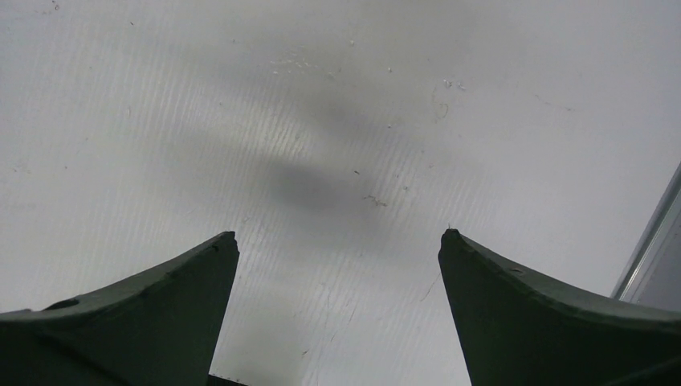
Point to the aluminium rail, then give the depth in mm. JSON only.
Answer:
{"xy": [655, 241], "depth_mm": 261}

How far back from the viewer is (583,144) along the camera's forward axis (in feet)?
0.81

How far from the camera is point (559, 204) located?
0.827 feet

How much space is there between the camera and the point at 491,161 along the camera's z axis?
0.800 ft

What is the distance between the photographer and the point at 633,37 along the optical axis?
23.5 centimetres

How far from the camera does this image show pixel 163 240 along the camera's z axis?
0.24m

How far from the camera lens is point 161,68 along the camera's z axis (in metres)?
0.22

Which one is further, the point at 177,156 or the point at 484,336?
the point at 177,156

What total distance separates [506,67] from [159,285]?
0.794ft

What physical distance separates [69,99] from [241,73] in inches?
4.43

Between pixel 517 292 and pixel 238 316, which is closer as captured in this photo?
pixel 517 292

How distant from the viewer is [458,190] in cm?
24.6

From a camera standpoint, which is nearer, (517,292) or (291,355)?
(517,292)

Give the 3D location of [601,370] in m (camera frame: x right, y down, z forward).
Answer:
(0.045, 0.030, 0.059)

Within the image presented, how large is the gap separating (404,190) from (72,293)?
248mm

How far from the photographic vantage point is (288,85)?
22.8 cm

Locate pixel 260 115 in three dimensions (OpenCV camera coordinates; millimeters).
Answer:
(-54, -54, 231)

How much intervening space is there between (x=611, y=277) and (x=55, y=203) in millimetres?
408
